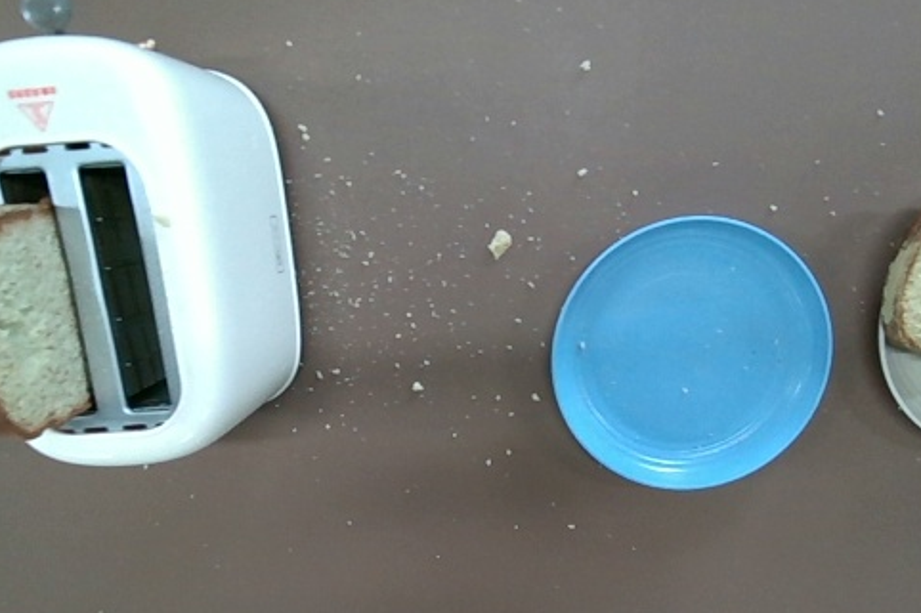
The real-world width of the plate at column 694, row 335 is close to 0.196 m.
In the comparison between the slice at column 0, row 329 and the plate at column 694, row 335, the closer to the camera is the slice.
